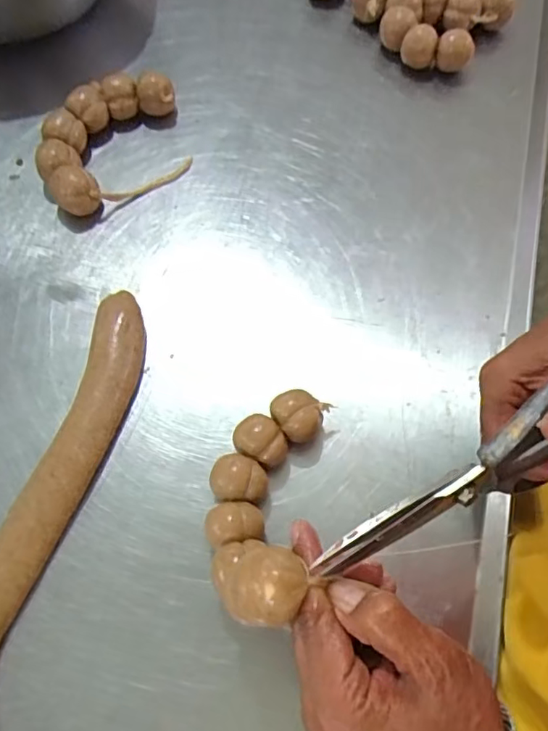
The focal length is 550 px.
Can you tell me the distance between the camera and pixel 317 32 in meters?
0.568

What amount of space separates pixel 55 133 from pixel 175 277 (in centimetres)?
16.8

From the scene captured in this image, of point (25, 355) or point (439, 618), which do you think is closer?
point (439, 618)

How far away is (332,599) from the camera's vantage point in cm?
26.0

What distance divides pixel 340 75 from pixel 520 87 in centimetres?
17.7

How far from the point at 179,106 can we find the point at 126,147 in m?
0.067

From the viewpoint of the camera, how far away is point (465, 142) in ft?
1.653

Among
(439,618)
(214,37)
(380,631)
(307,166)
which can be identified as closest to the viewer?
(380,631)

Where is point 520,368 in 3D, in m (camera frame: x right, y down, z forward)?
(0.133, 0.002, 0.299)

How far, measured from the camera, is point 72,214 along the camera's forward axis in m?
0.467

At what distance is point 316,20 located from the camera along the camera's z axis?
577mm

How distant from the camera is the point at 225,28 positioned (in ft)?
1.850

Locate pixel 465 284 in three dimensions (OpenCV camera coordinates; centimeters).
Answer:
(15.6, -6.6, 45.2)

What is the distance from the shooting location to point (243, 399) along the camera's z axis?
0.415 meters

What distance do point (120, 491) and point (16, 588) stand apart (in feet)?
0.278

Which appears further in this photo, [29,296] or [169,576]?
[29,296]

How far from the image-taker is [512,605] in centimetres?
32.9

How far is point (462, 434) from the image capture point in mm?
404

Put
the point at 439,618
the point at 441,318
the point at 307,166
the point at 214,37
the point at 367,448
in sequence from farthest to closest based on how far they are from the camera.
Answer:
the point at 214,37 > the point at 307,166 > the point at 441,318 > the point at 367,448 > the point at 439,618

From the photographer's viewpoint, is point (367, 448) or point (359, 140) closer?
point (367, 448)

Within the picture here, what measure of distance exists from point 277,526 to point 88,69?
1.728ft

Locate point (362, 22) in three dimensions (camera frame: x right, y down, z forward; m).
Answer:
(0.090, -0.349, 0.564)

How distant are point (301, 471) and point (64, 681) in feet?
0.646
